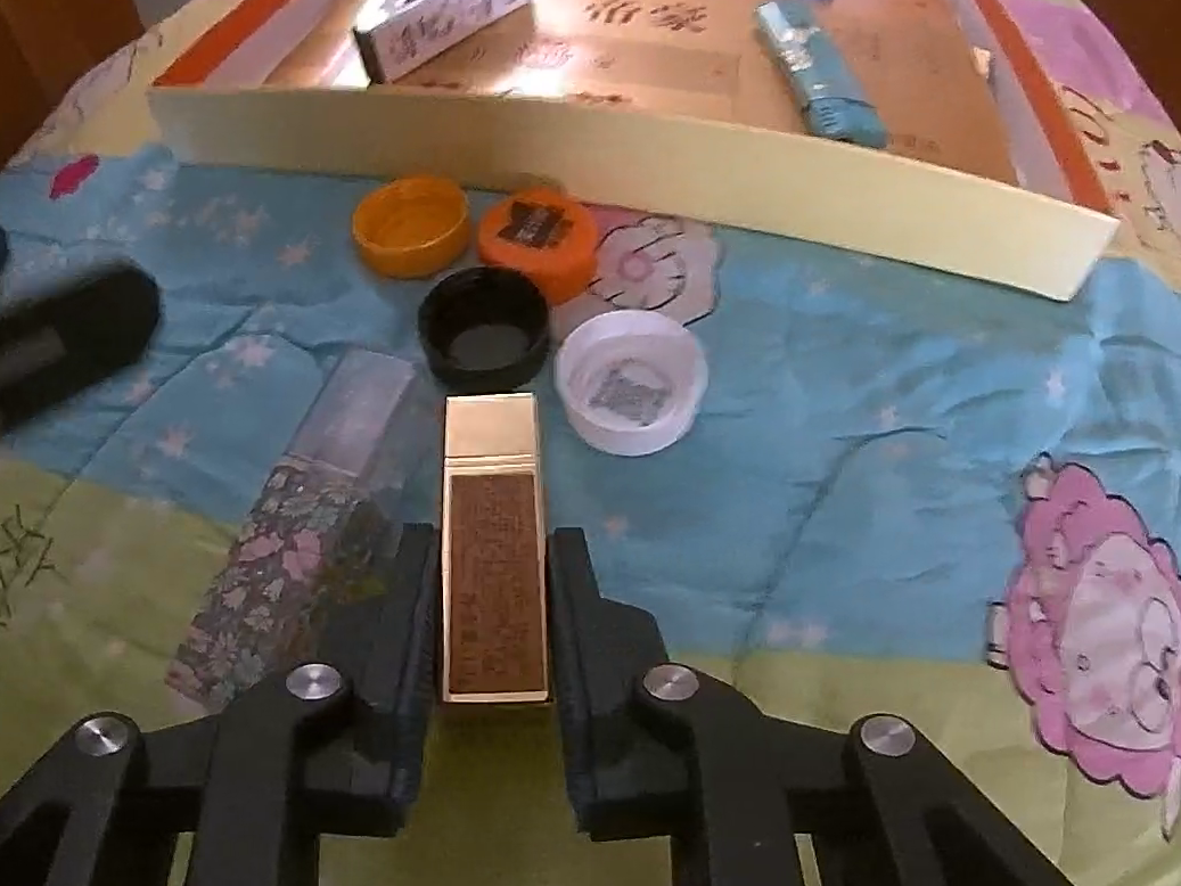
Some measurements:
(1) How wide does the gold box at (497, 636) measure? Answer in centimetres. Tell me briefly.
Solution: About 1.7 centimeters, judging by the image.
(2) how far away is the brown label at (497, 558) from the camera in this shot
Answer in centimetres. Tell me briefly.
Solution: 11.3 centimeters from the camera.
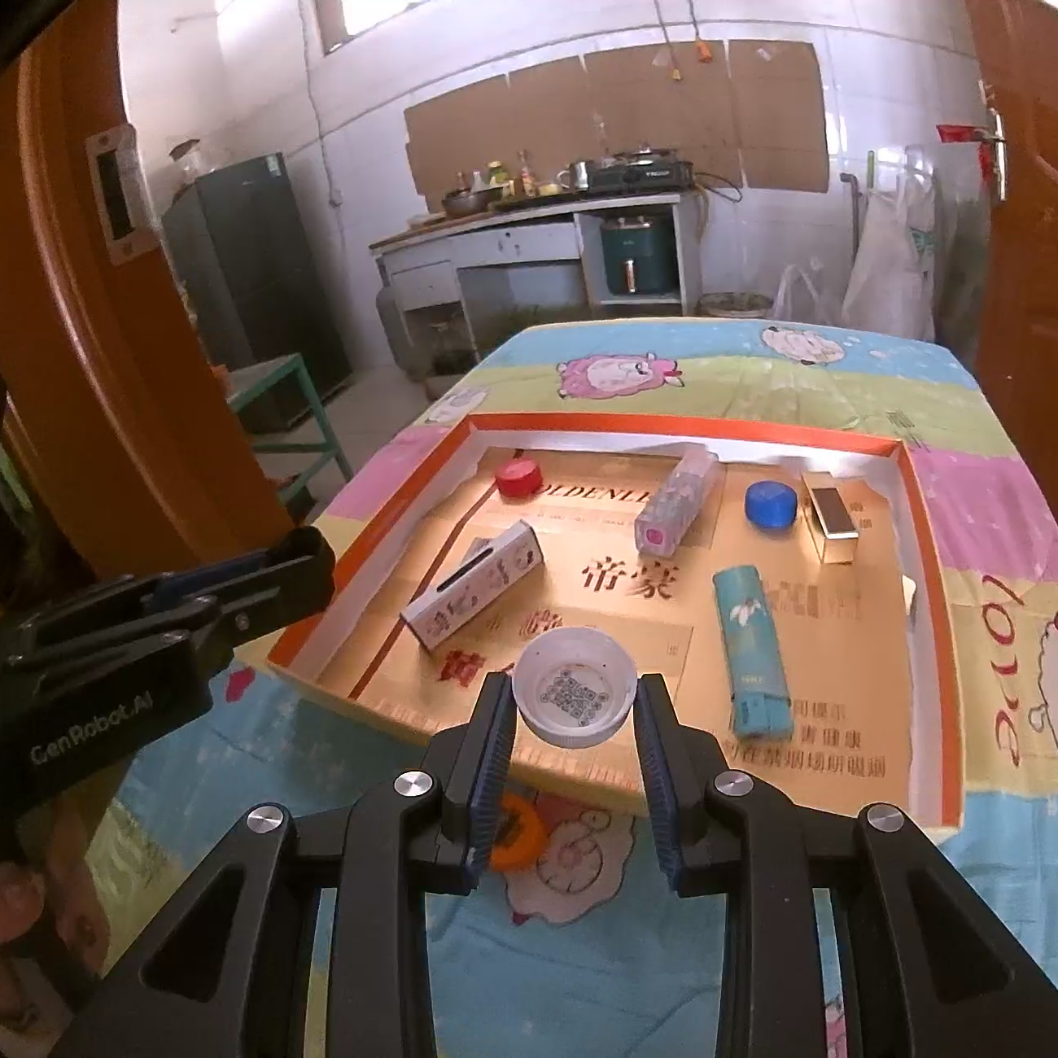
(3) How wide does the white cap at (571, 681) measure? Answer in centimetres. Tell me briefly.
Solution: About 3.0 centimeters, judging by the image.
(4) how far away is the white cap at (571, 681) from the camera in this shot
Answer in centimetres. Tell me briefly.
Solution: 12.5 centimeters from the camera.
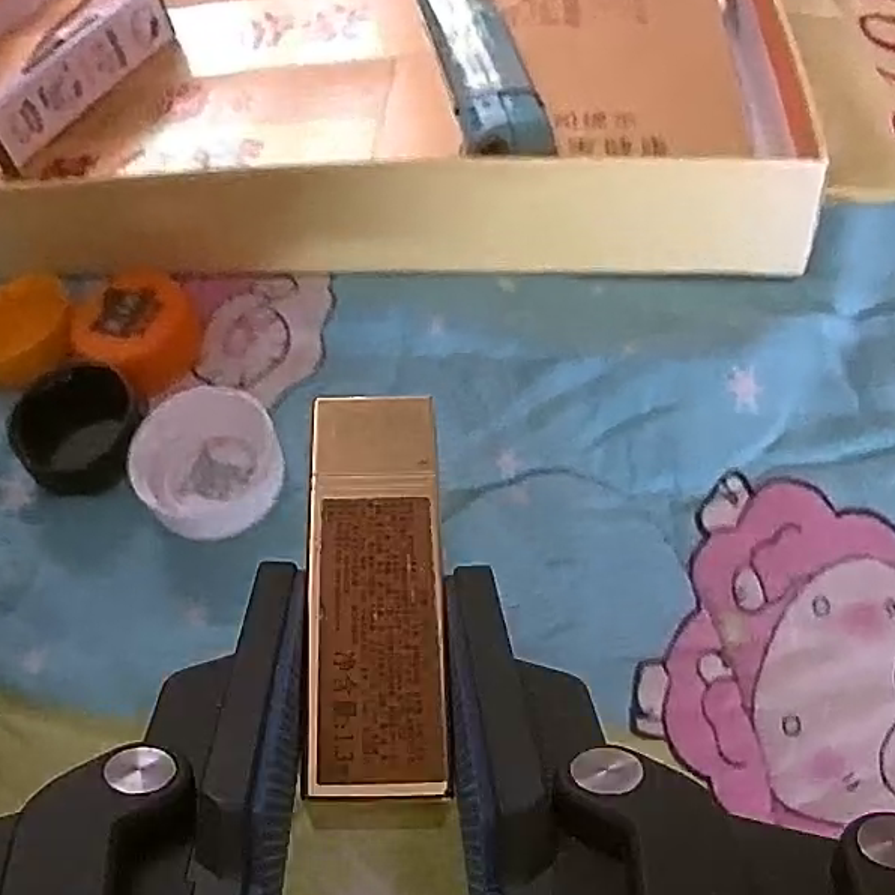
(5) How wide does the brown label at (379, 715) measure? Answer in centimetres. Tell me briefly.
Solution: About 1.5 centimeters, judging by the image.
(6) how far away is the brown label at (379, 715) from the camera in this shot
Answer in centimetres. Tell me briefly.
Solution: 9.9 centimeters from the camera.
